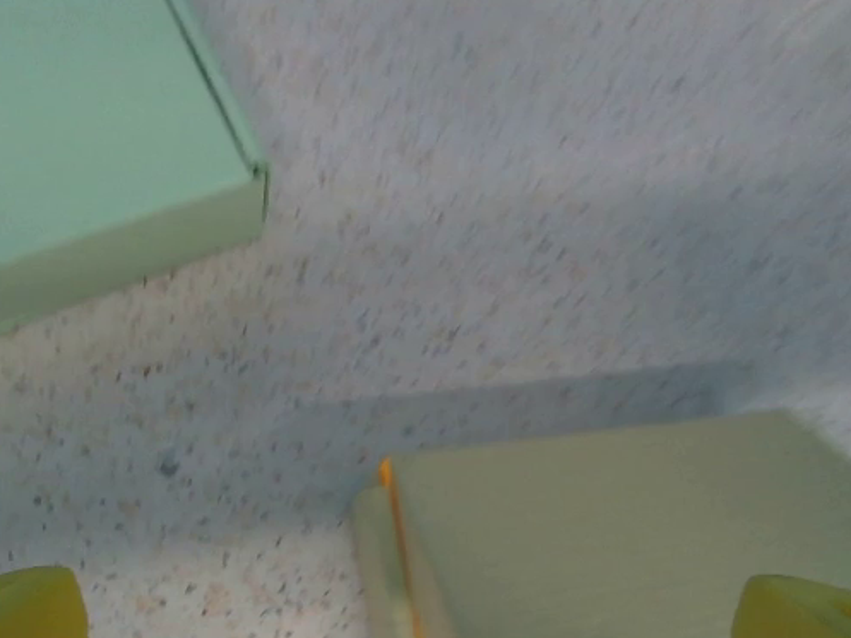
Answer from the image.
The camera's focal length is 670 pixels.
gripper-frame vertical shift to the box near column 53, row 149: Up 39 mm.
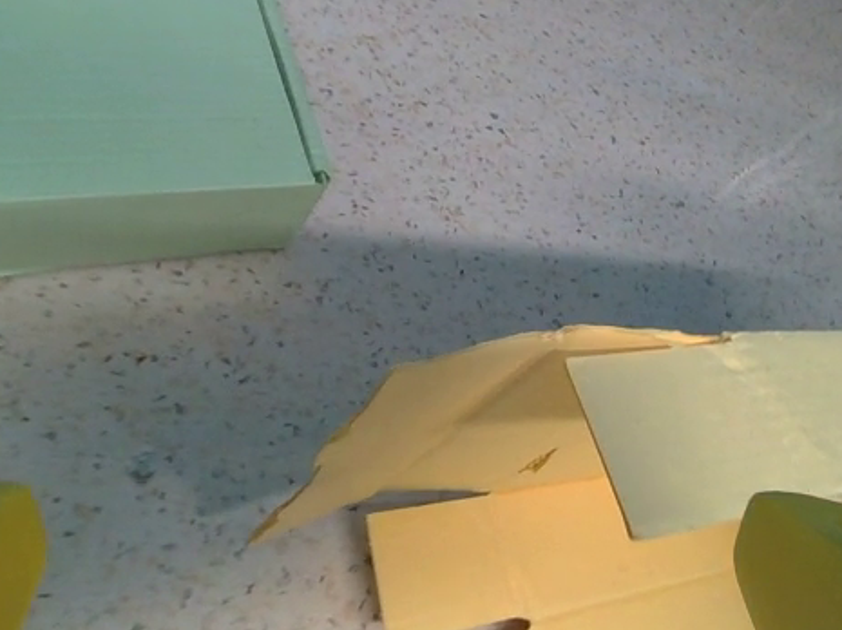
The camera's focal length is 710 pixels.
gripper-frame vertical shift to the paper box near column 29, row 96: Up 27 mm.
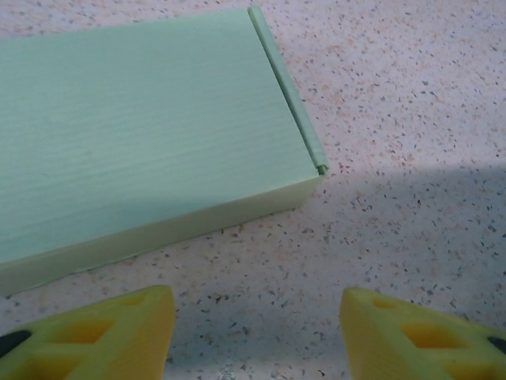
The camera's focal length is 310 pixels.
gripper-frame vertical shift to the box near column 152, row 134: Up 35 mm.
